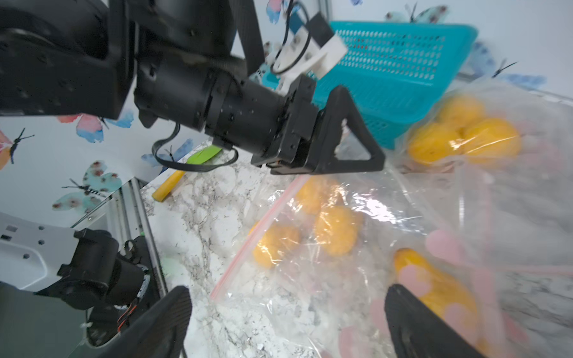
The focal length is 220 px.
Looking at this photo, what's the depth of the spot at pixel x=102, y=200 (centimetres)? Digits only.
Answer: 56.8
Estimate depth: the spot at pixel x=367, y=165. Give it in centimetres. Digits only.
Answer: 16.8
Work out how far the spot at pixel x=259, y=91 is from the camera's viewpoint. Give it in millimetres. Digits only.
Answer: 153
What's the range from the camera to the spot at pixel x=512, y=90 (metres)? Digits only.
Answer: 0.410
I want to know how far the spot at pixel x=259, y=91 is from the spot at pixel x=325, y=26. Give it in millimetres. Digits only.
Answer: 86
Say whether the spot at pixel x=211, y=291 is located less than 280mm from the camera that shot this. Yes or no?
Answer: No.
